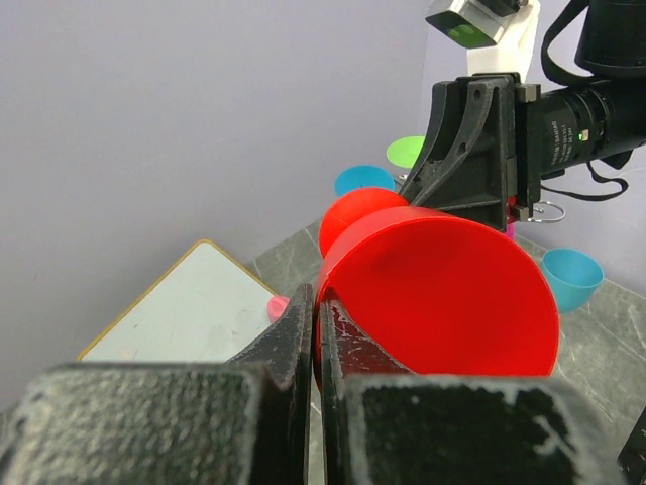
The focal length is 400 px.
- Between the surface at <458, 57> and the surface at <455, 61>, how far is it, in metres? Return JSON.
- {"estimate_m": 0.010}
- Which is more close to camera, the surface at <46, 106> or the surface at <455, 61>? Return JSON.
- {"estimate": "surface at <46, 106>"}
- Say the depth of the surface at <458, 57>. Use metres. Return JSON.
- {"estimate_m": 0.848}
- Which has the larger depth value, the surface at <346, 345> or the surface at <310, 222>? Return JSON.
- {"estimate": "surface at <310, 222>"}
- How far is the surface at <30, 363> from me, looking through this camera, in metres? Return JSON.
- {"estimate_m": 0.653}
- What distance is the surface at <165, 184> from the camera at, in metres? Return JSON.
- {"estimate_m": 0.659}
